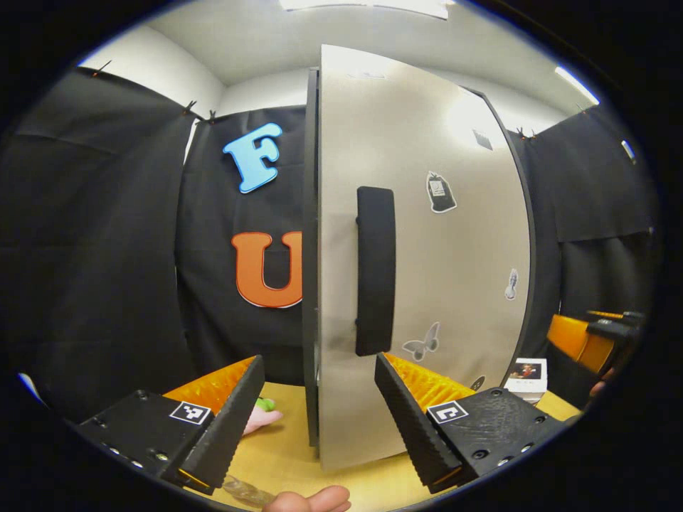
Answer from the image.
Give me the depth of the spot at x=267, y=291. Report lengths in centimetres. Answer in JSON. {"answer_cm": 71.9}
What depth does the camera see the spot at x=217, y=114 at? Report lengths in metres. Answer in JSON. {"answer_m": 0.767}
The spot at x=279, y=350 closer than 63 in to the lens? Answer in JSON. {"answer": true}
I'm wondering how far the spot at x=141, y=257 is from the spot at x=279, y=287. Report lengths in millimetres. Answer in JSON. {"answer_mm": 503}
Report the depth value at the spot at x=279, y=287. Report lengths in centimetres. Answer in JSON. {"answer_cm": 72.4}
